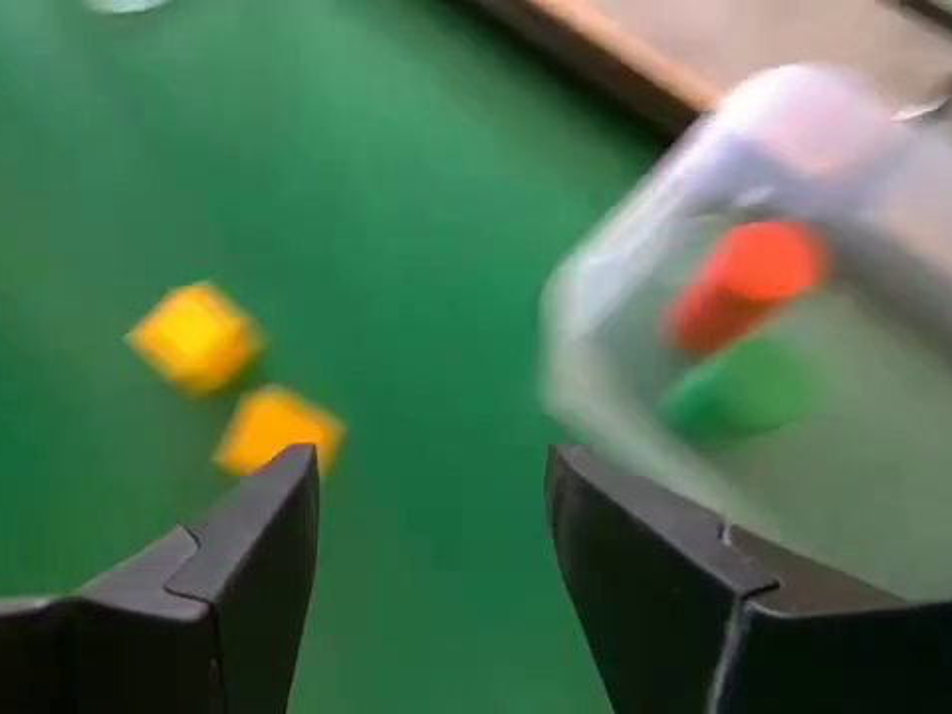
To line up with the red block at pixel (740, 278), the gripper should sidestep right.
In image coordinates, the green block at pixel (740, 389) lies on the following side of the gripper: right.
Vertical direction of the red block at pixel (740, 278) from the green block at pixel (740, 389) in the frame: up
